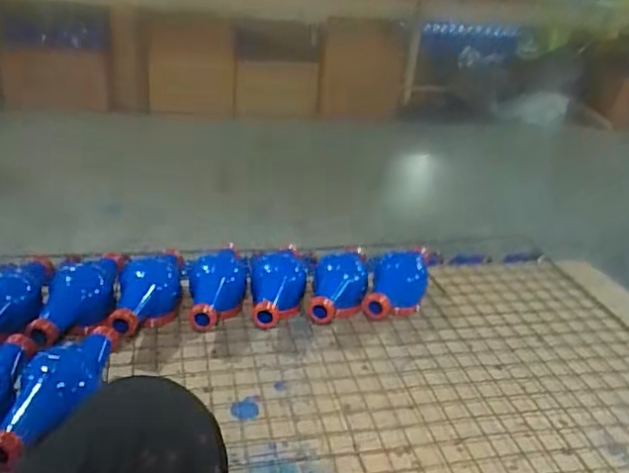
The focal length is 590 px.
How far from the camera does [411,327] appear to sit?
3.201 ft

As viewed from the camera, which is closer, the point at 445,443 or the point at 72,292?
the point at 445,443

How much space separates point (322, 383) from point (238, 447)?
0.552 ft

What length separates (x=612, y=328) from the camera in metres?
1.001

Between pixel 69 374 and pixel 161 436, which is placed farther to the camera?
pixel 69 374

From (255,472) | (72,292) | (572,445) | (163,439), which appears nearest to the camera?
(163,439)

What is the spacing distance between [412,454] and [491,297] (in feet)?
1.367

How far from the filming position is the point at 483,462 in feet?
2.430

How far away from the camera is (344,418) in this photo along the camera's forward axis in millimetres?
793

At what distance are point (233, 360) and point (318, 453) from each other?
0.684ft

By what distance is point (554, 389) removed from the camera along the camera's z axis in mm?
870

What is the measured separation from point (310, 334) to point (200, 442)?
0.517 m

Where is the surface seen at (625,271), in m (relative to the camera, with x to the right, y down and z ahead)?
(0.888, 0.100, 1.710)

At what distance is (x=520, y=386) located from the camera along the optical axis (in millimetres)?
874

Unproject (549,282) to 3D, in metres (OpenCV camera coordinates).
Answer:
(0.442, 0.087, 1.125)

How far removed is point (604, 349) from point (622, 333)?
0.067 meters

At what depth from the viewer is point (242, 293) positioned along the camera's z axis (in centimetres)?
100.2

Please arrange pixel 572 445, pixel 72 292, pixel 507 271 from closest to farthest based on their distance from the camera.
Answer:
pixel 572 445, pixel 72 292, pixel 507 271

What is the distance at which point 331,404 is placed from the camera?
0.814 m

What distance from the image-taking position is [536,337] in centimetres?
97.8

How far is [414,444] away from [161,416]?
419mm

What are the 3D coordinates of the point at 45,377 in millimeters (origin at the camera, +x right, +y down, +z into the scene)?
(-322, 169, 710)

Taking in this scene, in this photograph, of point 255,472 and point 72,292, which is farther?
point 72,292
